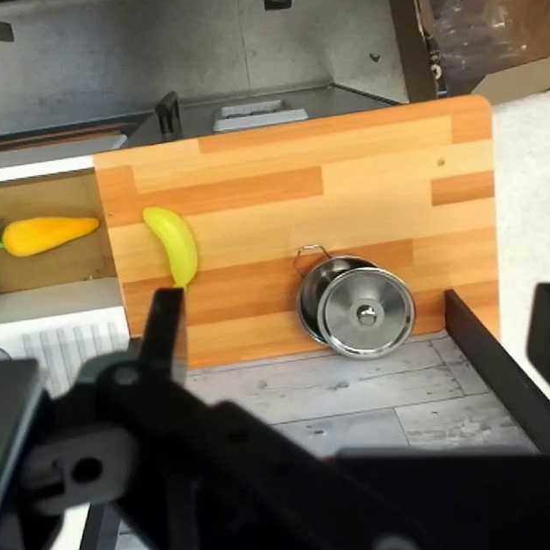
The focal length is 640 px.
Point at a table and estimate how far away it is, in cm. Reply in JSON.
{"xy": [262, 160], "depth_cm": 63.1}
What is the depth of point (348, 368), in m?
0.640
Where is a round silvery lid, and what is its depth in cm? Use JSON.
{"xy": [383, 328], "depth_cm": 62.5}
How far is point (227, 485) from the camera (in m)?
0.083
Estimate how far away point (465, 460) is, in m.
0.097
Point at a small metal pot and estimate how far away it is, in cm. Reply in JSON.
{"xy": [313, 300], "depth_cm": 64.6}
